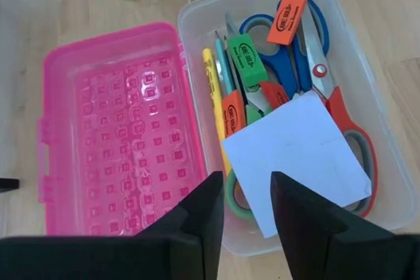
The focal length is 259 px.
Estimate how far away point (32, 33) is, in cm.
32.8
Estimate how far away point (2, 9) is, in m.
0.353
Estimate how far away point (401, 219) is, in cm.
16.5
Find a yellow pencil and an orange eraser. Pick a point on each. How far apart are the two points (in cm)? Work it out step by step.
Yellow pencil: at (212, 80), depth ≈ 23.6 cm
Orange eraser: at (291, 9), depth ≈ 21.6 cm
Difference across the image ≈ 8.7 cm
Depth difference = 23.6 - 21.6 = 2.0 cm
Straight-line distance = √(difference across the image² + depth difference²) = √(8.7² + 2.0²) = 8.9 cm
